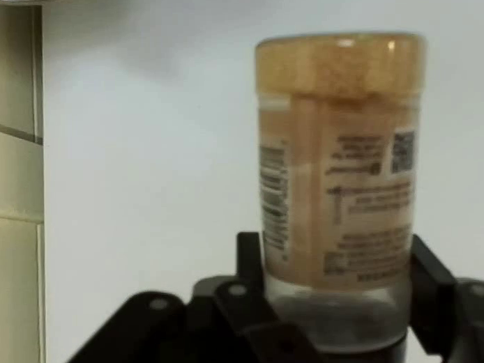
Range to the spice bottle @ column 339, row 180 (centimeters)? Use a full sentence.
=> From where the picture was taken, the spice bottle @ column 339, row 180 is about 12.4 centimeters away.
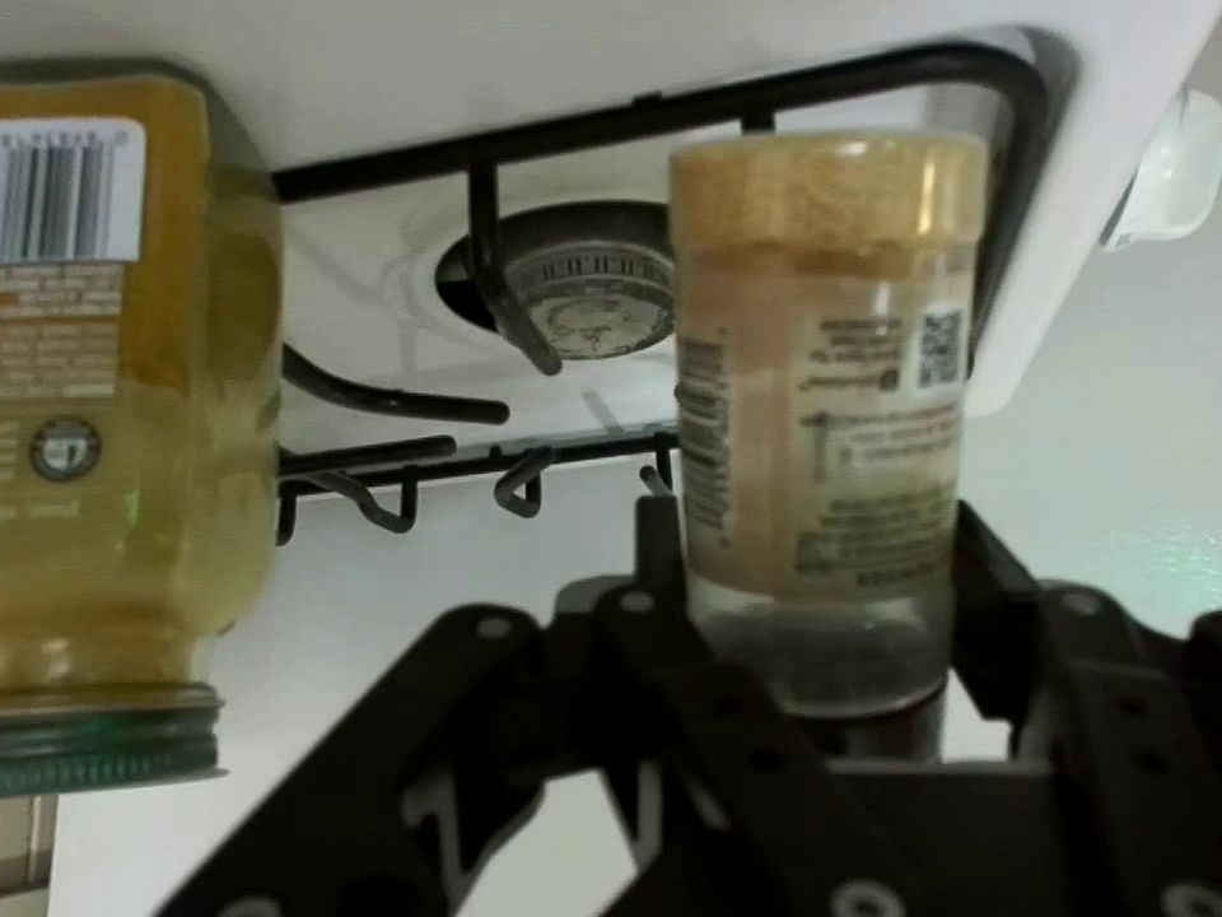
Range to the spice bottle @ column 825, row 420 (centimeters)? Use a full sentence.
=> From where the picture was taken, the spice bottle @ column 825, row 420 is about 12.2 centimeters away.
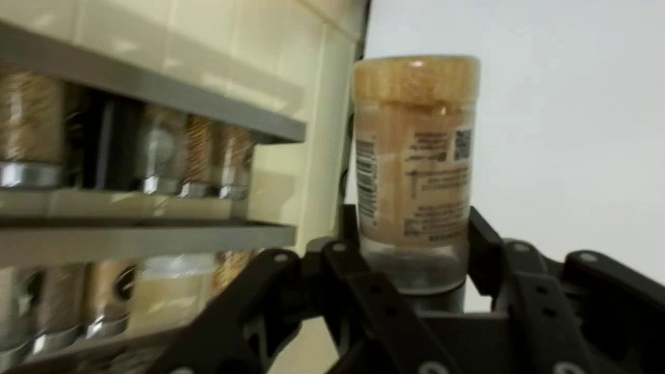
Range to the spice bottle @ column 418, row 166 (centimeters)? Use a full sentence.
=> From where the picture was taken, the spice bottle @ column 418, row 166 is about 12.5 centimeters away.
